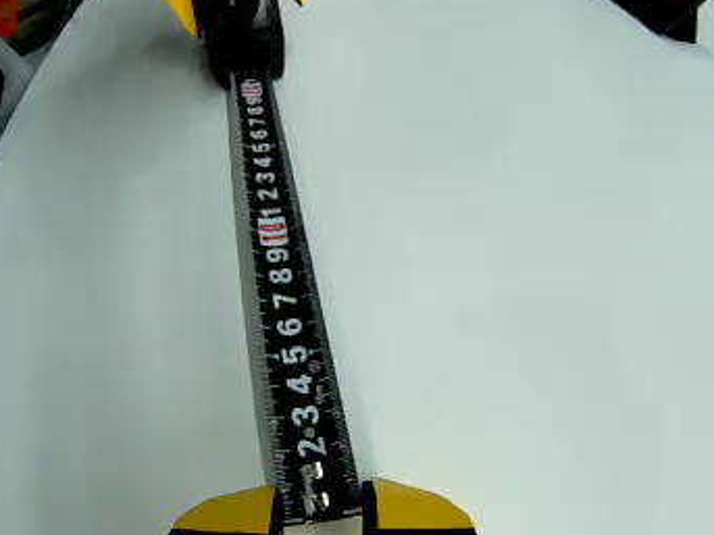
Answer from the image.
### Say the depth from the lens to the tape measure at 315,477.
4.5 in

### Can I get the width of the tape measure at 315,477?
1.0 in

